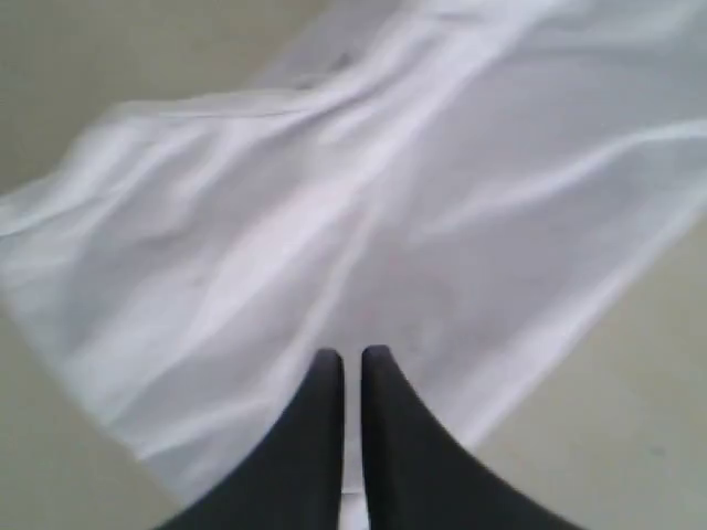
When the spot at [308, 472] and the spot at [647, 305] are compared by camera distance, the farther is the spot at [647, 305].
The distance from the cloth @ [331, 221] to the spot at [186, 432] is 12.0cm.
The camera's distance to the cloth @ [331, 221] comes out to 26.9cm.
From where the picture was taken, the spot at [61, 303] is about 26.1cm away.
The spot at [285, 101] lies at roughly 27.0cm from the camera.
